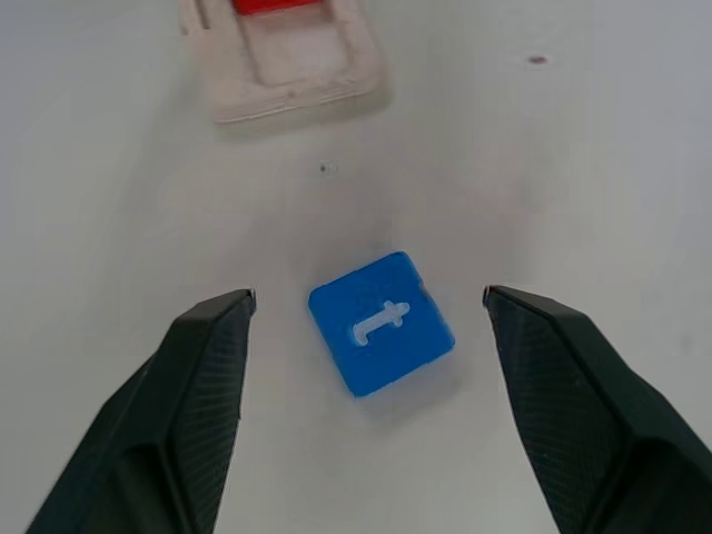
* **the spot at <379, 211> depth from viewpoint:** 145 millimeters
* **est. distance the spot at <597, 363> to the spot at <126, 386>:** 70 millimeters
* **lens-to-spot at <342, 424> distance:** 120 millimeters
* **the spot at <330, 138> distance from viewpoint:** 152 millimeters
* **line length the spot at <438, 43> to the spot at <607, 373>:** 139 millimeters
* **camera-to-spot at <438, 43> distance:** 161 millimeters
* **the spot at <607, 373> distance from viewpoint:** 64 millimeters
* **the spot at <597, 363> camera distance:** 65 millimeters
